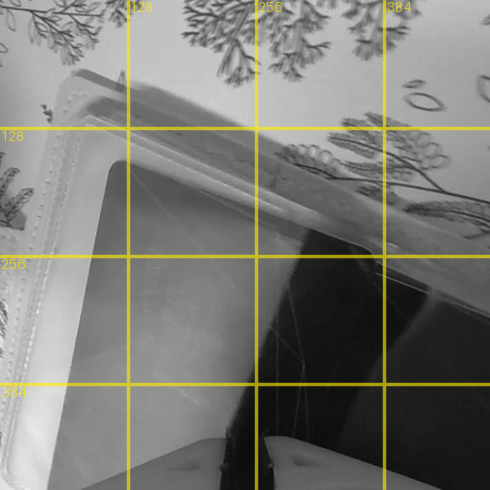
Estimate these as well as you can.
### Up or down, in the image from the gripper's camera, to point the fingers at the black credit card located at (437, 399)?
Move the hand up.

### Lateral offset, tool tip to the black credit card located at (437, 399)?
It comes to 4 cm right.

